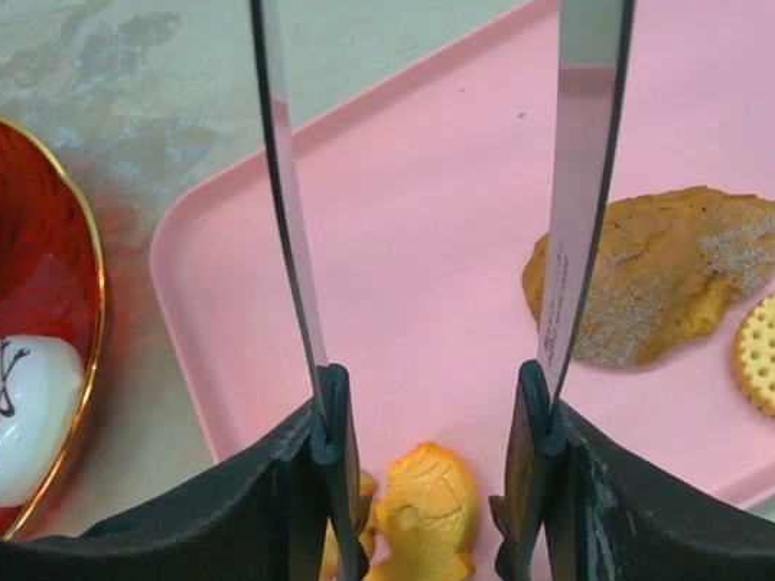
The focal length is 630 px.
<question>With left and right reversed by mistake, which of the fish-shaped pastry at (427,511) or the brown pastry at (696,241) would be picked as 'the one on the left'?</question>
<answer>the brown pastry</answer>
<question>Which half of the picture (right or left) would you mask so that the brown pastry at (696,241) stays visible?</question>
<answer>left</answer>
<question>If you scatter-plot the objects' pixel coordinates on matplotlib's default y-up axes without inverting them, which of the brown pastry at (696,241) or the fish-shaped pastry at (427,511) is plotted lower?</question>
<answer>the brown pastry</answer>
